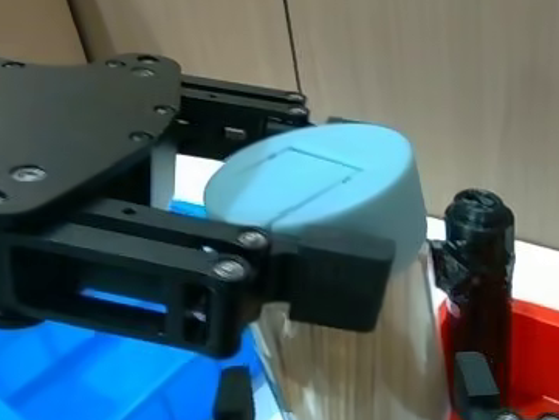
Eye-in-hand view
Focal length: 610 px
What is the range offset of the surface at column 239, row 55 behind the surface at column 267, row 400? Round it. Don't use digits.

Twenty-three centimetres.

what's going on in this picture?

a black robot gripper is around a clear container with a pale blue lid, with a blue bin, a red bin and a dark bottle nearby.

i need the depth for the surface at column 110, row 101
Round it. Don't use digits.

Fifteen centimetres.

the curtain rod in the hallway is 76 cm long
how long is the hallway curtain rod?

the hallway curtain rod is 76 cm long.

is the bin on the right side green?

no, it's red

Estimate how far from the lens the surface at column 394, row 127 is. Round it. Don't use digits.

Sixty centimetres.

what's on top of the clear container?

a pale blue lid

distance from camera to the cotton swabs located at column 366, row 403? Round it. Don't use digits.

Fifteen centimetres.

